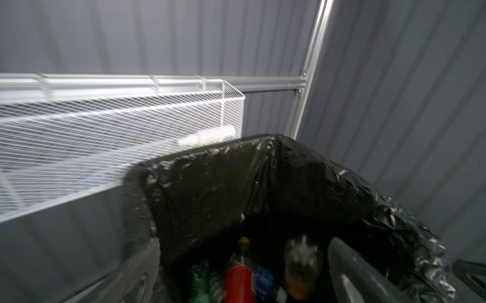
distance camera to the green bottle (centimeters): 38
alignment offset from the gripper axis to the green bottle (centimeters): 9 left, then 30 down
